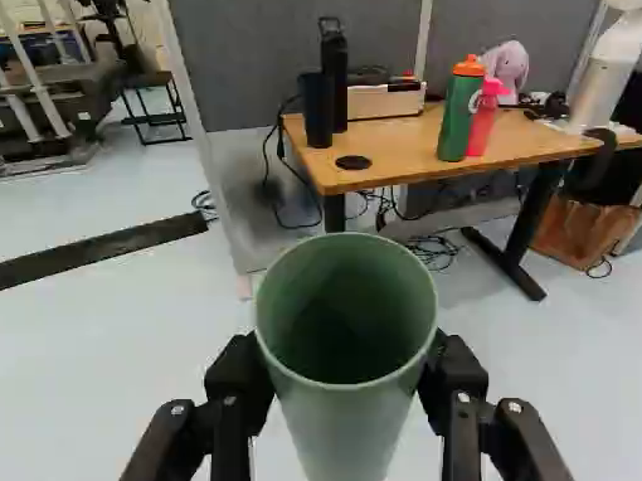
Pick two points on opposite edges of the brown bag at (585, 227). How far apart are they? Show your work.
True size ≈ 32.5 cm
Endpoints: (569, 266), (596, 204)
Apparent size = √((596 - 569)² + (266 - 204)²) = 68 px
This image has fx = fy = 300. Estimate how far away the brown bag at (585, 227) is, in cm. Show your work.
Depth = focal length · true size / apparent size = 300 · 32.5 / 68 = 143.4 cm
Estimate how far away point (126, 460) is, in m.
0.865
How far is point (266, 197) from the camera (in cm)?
130.2
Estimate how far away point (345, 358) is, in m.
0.207
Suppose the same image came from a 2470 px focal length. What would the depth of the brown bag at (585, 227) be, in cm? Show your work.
Depth = focal length · true size / apparent size = 2470 · 32.5 / 68 = 1180.5 cm
